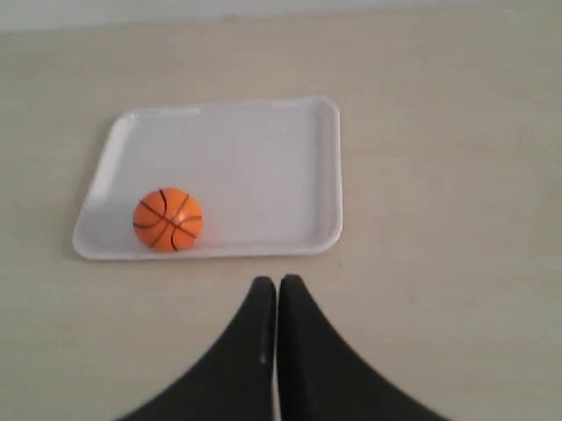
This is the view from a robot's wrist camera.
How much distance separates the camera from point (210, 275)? The camera is 39.7 cm from point (210, 275).
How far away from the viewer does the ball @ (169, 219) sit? Approximately 36.2 cm.
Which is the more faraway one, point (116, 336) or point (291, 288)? Probably point (116, 336).
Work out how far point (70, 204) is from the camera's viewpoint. About 47.7 cm.
